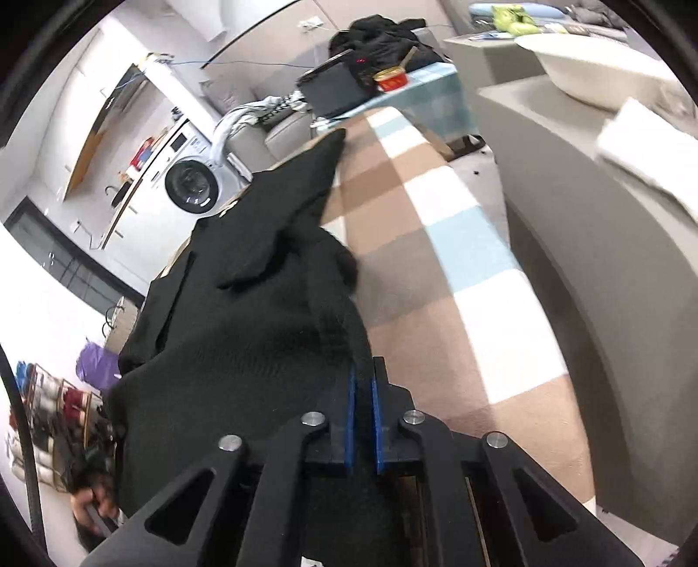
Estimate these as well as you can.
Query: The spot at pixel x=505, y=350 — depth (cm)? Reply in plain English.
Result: The z-distance from the camera to the spot at pixel x=505, y=350 is 12.8 cm.
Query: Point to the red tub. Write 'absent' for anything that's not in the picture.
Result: x=391, y=80
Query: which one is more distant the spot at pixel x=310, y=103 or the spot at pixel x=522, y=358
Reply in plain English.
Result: Of the spot at pixel x=310, y=103 and the spot at pixel x=522, y=358, the camera is farther from the spot at pixel x=310, y=103.
